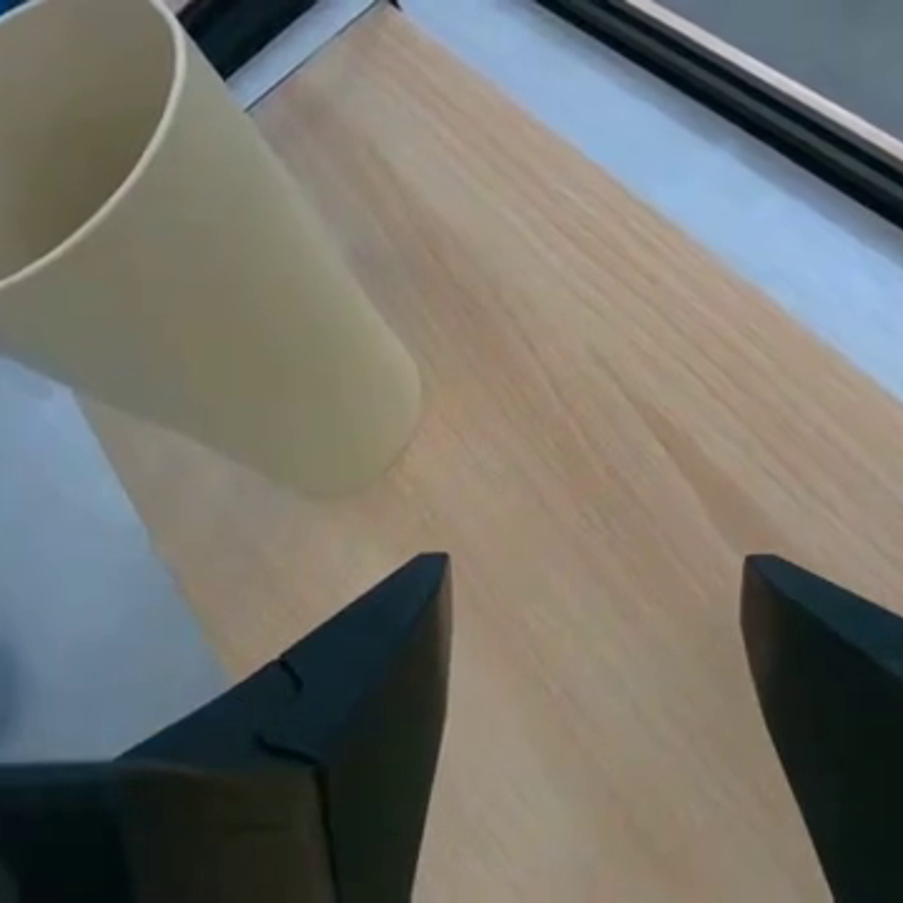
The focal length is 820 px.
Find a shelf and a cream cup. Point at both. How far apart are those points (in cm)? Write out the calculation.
Shelf: pixel (746, 477), depth ~ 22.2 cm
Cream cup: pixel (121, 239), depth ~ 14.1 cm
Offset across the image ~ 13.6 cm
Depth offset = 22.2 - 14.1 = 8.1 cm
Distance = sqrt(offset across the image**2 + depth offset**2) = sqrt(13.6**2 + 8.1**2) = 15.8 cm
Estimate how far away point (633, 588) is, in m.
0.22
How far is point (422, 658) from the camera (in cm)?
8.4
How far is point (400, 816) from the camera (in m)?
0.08
